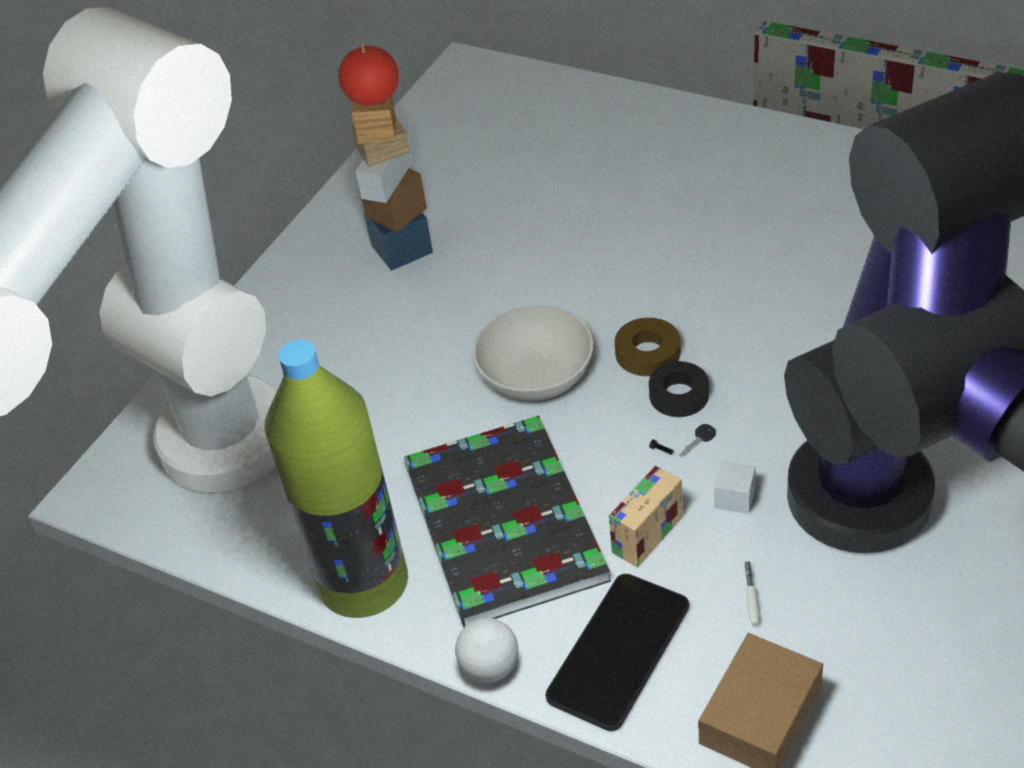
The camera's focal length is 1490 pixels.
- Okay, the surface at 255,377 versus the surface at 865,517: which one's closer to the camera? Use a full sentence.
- In this photo, of the surface at 255,377 and the surface at 865,517, the one closer to the camera is the surface at 865,517.
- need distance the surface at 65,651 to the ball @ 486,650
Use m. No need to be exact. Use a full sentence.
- The vector from the surface at 65,651 to the ball @ 486,650 has a length of 1.4 metres.
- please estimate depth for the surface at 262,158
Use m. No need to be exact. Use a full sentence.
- Along the camera's viewing axis, the surface at 262,158 is 3.4 metres out.
